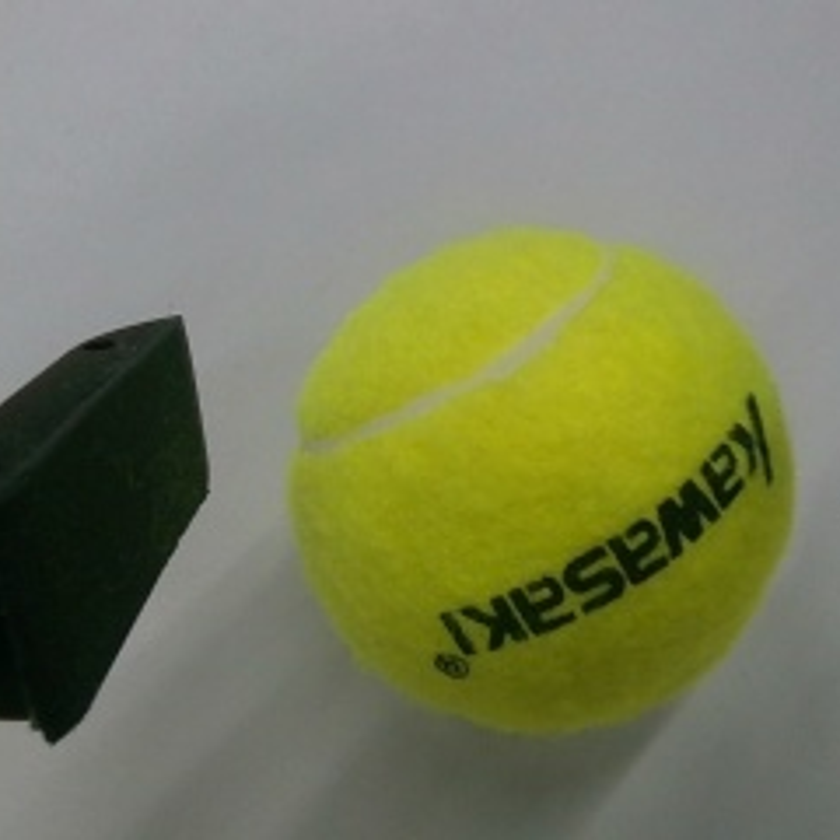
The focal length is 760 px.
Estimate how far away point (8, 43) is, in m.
0.165
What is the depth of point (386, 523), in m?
0.077
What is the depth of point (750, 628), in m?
0.131
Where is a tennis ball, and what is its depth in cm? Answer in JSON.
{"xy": [540, 463], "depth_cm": 7.3}
